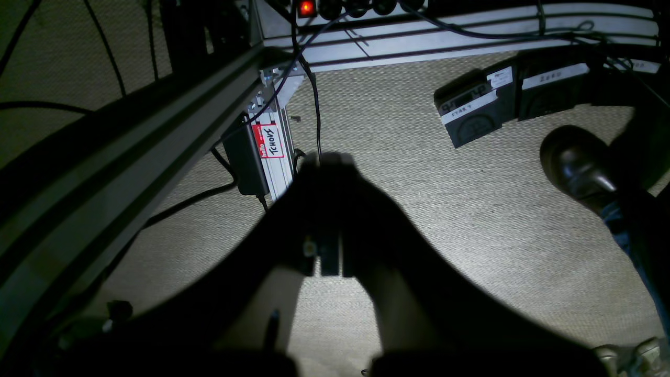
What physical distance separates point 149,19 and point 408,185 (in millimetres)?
607

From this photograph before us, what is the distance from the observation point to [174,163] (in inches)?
9.28

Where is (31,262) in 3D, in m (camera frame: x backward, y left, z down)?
(-0.131, 0.142, 0.034)

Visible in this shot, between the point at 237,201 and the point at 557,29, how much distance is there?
714mm

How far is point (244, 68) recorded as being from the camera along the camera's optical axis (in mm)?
371

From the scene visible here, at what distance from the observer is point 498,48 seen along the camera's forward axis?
1.440 ft

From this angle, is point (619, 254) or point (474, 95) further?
point (619, 254)

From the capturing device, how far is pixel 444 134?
59.1 centimetres

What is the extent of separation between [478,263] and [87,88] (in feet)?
3.441

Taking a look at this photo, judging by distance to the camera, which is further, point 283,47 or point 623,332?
point 623,332

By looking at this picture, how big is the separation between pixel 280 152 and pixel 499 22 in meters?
0.418

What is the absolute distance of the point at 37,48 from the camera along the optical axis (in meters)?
0.577

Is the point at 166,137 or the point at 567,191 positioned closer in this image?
the point at 166,137

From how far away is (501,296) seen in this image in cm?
87.3

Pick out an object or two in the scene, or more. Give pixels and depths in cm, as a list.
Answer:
- labelled power brick [246, 157]: 56.6 cm

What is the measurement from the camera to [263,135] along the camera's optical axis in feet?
1.808

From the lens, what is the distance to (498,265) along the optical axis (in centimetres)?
80.2

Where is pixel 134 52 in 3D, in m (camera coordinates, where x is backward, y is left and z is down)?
(-0.556, 0.393, -0.266)
